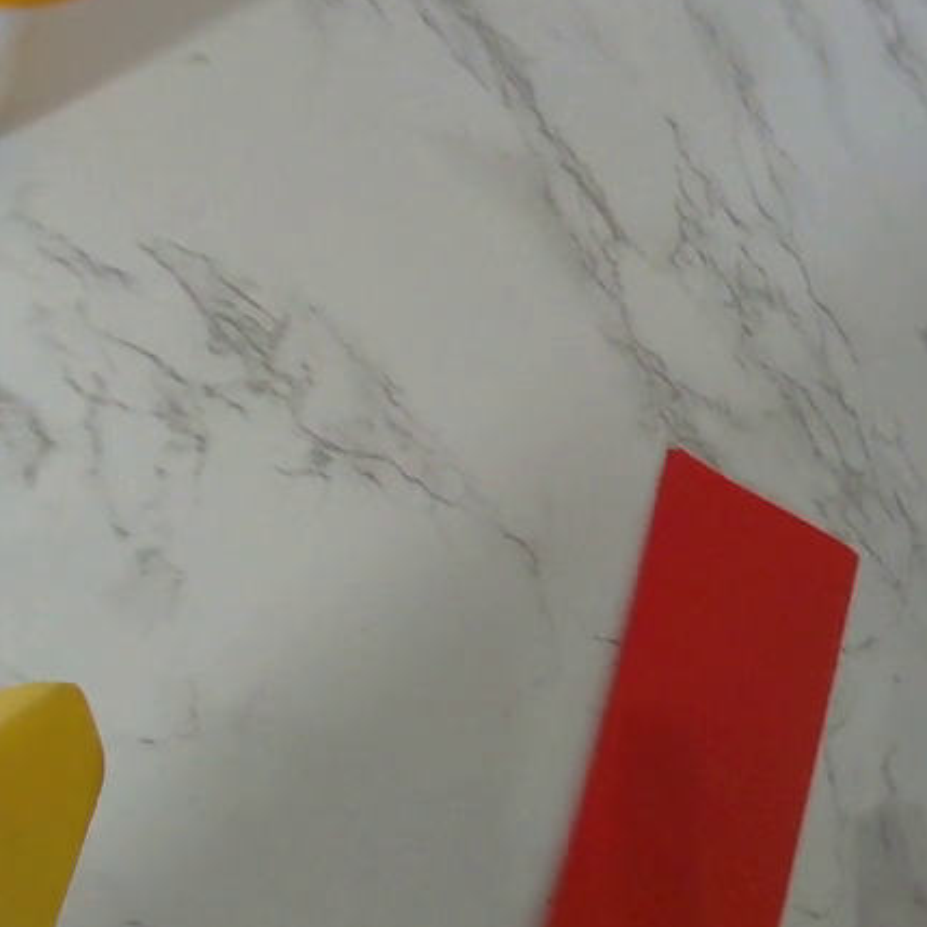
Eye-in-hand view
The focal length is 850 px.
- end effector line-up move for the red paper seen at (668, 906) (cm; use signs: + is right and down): 5, 17
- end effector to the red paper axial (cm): 9
